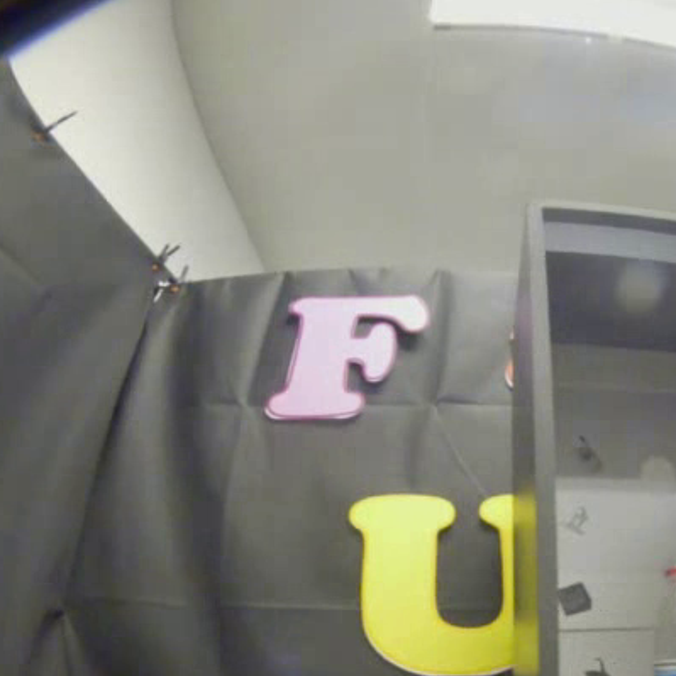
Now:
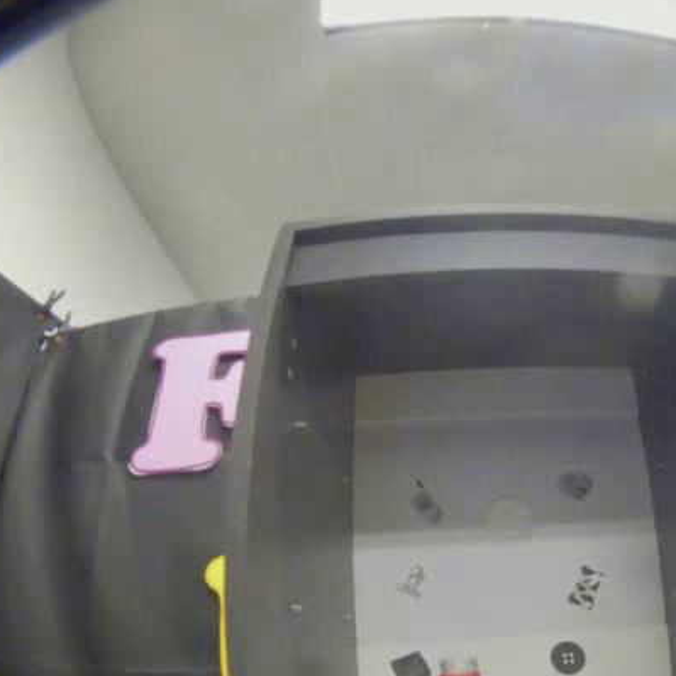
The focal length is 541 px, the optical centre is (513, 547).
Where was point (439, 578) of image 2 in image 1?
[599, 519]
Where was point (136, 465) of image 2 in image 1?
[273, 409]
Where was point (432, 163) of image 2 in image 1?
[520, 163]
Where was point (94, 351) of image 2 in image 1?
[218, 303]
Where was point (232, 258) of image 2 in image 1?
[311, 238]
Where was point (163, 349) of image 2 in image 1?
[300, 307]
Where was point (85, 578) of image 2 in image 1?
[213, 514]
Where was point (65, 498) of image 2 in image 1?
[191, 437]
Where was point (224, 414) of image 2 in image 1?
[367, 369]
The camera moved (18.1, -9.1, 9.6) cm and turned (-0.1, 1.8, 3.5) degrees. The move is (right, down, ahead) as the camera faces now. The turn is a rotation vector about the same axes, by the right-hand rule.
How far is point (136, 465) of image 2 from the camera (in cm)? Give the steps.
Same point in image 1: (273, 409)
Lens distortion: too large to triangulate
Depth ≈ 76.9 cm
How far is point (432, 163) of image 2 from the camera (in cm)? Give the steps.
Same point in image 1: (520, 163)
Lens distortion: too large to triangulate
Depth ≈ 156.6 cm
